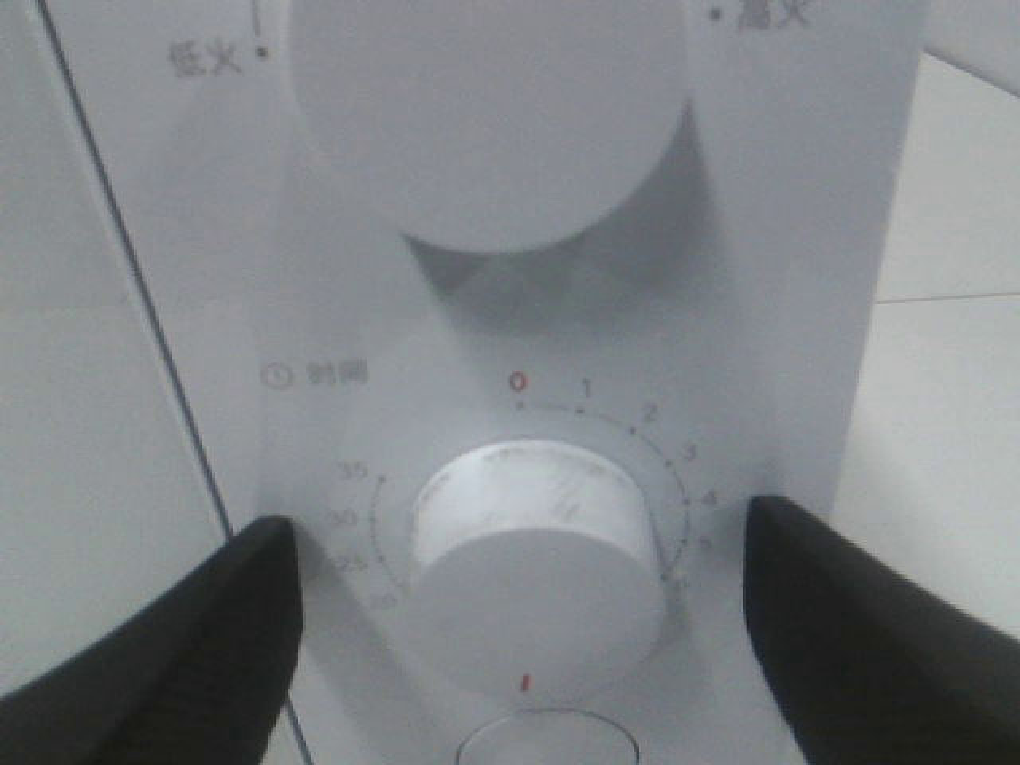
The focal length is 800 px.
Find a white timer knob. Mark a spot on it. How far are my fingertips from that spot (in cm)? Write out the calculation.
Where the fingertips would meet: at (511, 561), depth ≈ 12.0 cm
White timer knob: at (534, 576), depth ≈ 10.6 cm
Forward = object depth - fingertip depth = 10.6 - 12.0 = -1.4 cm
Right of the fingertips ≈ 0.3 cm
Down from the fingertips ≈ -0.2 cm
Total distance = √(forward² + right² + down²) = √((-1.4)² + 0.3² + (-0.2)²) = 1.4 cm
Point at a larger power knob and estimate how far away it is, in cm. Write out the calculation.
Location: (486, 112)
Edge pixels: (309, 127), (674, 127)
Apparent span = 674 - 309 = 365 px
Actual span ≈ 3.4 cm
Depth = focal length × actual span / apparent span = 800 × 3.4 / 365 = 7.5 cm
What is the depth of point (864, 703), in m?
0.087
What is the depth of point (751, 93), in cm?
9.0
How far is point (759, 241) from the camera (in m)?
0.100
